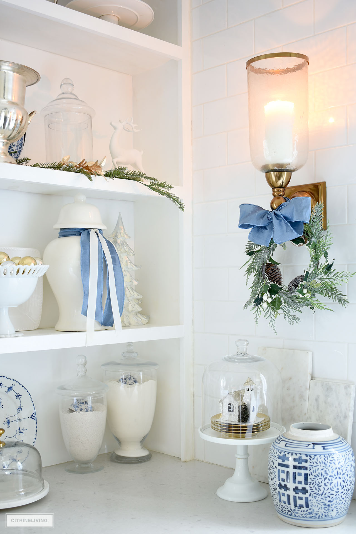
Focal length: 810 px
Report the depth value at the spot at [141, 244]. Report lengths in m.
Approx. 2.18 m

The white ginger jar at [71, 264] is how far from the camera? Report lengths in m.
Approx. 1.87 m

please estimate depth for the glass cloche dome at [241, 395]
Report lengths in m.
Approx. 1.76 m

Depth reading at the glass apothecary jar with rice at [130, 404]? Report lengths in m.
Approx. 1.99 m

